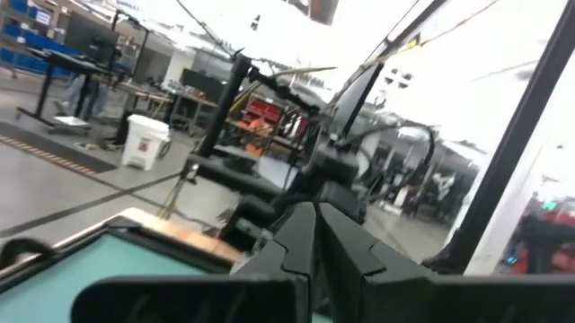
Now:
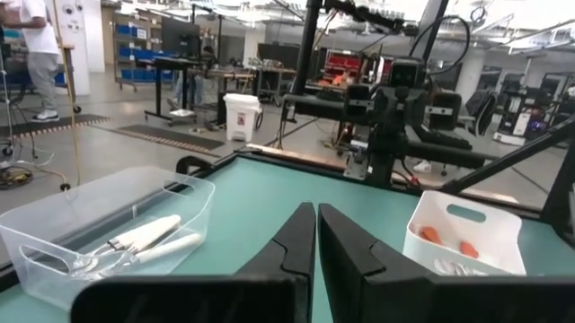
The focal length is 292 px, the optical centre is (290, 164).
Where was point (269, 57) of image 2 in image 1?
[192, 85]
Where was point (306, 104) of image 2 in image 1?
[210, 170]
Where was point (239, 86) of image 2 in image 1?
[152, 106]
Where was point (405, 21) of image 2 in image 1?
[321, 109]
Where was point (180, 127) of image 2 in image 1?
[63, 138]
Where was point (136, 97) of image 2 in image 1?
[11, 86]
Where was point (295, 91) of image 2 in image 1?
[201, 152]
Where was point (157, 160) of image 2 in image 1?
[17, 175]
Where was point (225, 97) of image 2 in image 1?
[131, 118]
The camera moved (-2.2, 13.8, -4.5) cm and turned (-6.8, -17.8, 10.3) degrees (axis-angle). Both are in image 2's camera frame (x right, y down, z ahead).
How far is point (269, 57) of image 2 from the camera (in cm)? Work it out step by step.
Match in image 1: (192, 85)
Lens distortion: small
Corrected for the turn = (192, 85) rotated by (6.8, 17.8, -10.3) degrees = (269, 63)
Shift in y = 63 - 57 = 6 px, too small to triangulate
Estimated depth ≈ 534.9 cm
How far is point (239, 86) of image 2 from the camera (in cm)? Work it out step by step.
Match in image 1: (152, 106)
Lens distortion: small
Corrected for the turn = (152, 106) rotated by (6.8, 17.8, -10.3) degrees = (239, 93)
Shift in y = 93 - 86 = 7 px, too small to triangulate
Estimated depth ≈ 536.6 cm
